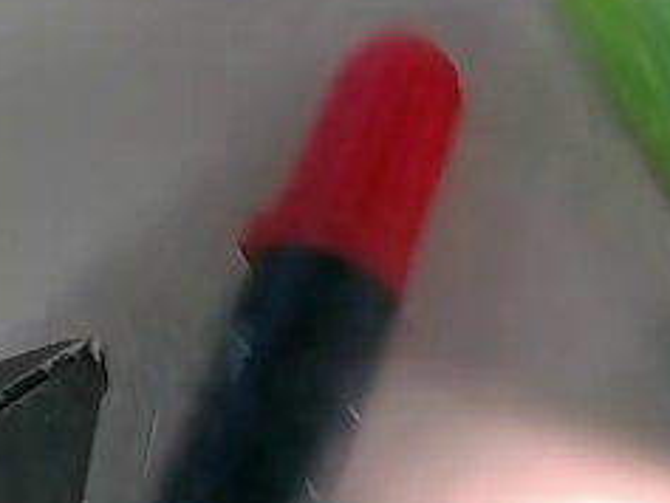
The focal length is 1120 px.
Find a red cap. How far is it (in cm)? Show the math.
Location: (360, 190)
Edges: (310, 139), (438, 183)
Apparent size = sqrt((438 - 310)^2 + (183 - 139)^2) = 135 px
Actual size: about 1.6 cm
Distance = focal length * actual size / apparent size = 1120 * 1.6 / 135 = 13.3 cm
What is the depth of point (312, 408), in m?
0.118
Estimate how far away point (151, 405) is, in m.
0.123
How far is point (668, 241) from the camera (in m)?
0.138
